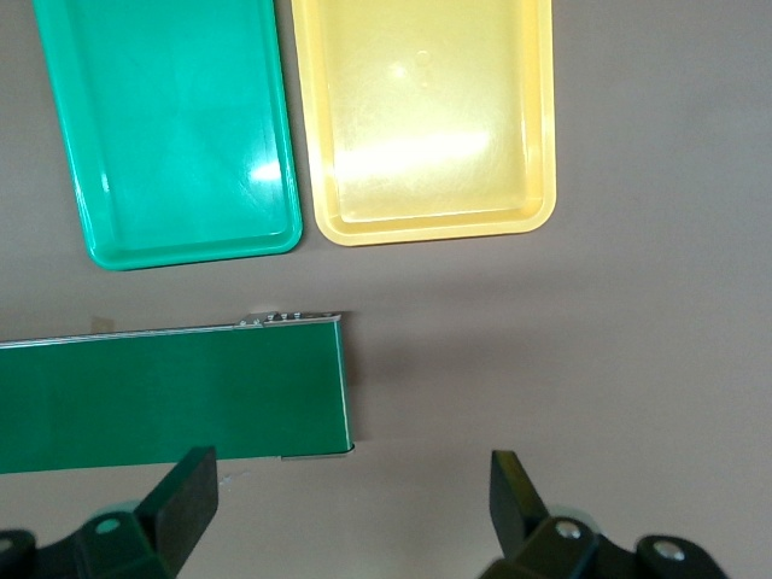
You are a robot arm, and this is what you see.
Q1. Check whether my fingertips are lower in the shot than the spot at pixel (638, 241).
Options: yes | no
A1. yes

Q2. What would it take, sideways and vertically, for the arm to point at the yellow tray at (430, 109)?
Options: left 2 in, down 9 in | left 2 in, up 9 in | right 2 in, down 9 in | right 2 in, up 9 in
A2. right 2 in, up 9 in

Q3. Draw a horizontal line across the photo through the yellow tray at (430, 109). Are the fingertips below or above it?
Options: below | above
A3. below

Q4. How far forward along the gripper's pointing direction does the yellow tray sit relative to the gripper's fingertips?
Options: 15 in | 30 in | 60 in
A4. 15 in

